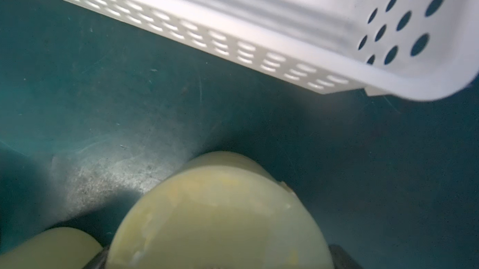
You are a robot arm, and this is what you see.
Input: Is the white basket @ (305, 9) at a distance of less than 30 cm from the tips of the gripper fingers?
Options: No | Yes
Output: Yes
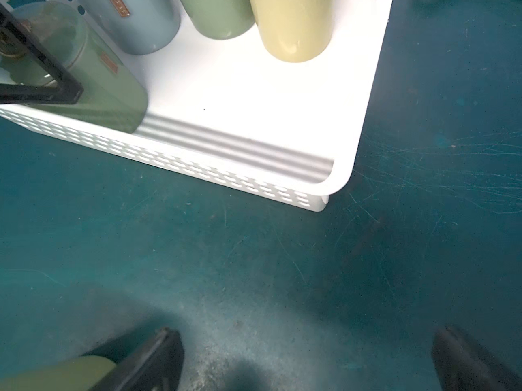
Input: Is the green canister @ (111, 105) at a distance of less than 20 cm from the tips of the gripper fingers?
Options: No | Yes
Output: No
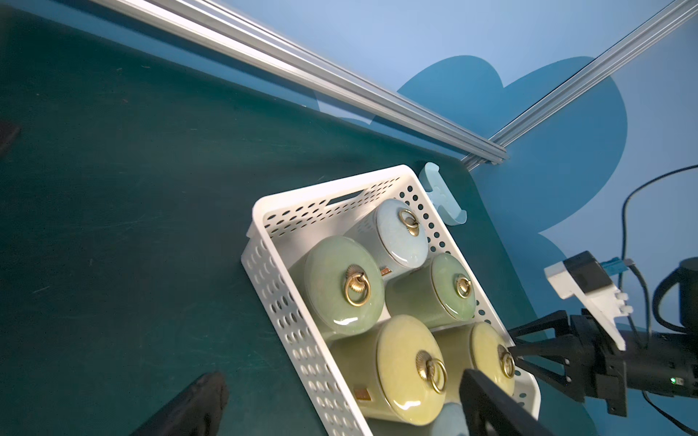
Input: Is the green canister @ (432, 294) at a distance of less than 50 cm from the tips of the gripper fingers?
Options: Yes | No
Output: Yes
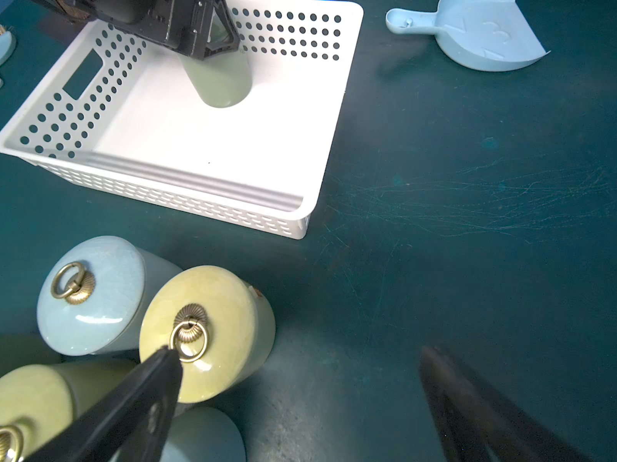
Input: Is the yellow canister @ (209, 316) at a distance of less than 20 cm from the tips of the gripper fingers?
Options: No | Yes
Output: Yes
